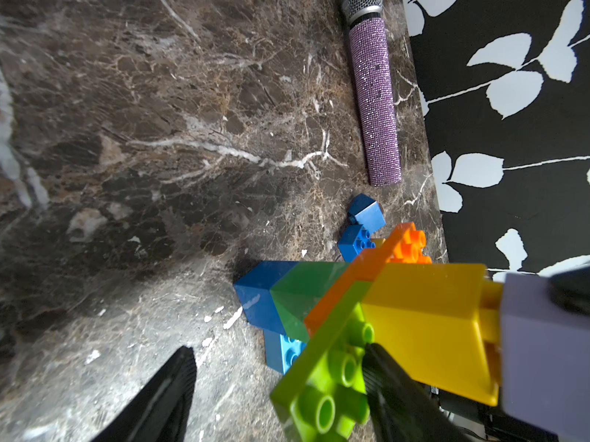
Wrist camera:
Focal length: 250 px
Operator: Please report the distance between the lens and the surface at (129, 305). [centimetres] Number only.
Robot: 12.4
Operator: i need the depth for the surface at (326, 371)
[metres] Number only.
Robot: 0.083
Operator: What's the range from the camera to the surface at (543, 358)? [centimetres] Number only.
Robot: 7.4
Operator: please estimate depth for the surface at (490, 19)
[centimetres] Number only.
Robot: 50.4
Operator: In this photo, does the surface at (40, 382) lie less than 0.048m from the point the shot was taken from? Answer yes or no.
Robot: No
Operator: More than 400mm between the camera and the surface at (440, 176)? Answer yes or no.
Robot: Yes
